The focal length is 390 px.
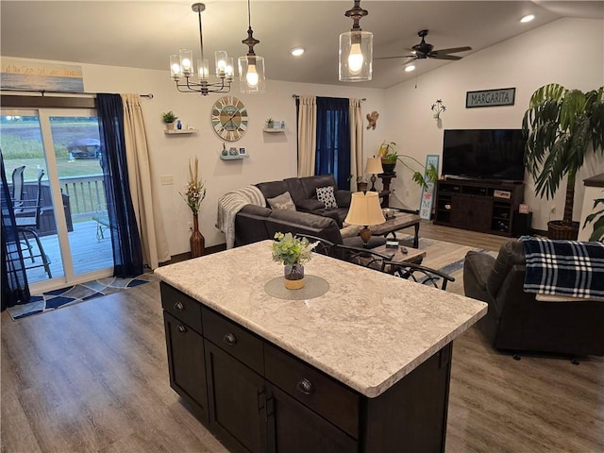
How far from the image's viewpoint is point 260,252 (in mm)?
2596

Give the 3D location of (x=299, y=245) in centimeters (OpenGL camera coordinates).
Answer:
(-1, -9, -185)

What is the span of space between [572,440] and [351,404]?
1711mm

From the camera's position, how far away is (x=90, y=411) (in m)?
2.50

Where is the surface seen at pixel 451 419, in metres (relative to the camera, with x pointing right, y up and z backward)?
(0.90, -1.17, -2.35)

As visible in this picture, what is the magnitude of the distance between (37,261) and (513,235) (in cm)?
670

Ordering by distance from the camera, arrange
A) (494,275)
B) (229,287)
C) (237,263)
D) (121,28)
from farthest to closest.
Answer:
(121,28) > (494,275) > (237,263) > (229,287)

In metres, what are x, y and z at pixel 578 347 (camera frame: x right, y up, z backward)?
(2.03, -0.89, -2.85)

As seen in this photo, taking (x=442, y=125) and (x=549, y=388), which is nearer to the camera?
(x=549, y=388)

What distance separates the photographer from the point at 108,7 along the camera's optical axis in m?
3.22

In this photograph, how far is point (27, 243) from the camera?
14.3ft

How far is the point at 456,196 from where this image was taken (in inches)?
269

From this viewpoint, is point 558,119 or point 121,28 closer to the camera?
point 121,28

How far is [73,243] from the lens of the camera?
4.68 m

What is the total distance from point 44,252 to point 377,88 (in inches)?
255

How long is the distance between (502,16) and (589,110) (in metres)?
1.67

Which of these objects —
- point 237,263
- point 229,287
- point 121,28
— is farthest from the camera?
point 121,28

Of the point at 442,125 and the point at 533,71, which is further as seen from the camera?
the point at 442,125

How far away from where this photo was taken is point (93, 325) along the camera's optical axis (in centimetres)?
364

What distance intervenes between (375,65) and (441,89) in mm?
1593

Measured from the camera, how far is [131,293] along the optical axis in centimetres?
434

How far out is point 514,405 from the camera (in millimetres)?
2471

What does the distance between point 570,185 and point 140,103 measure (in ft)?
18.9
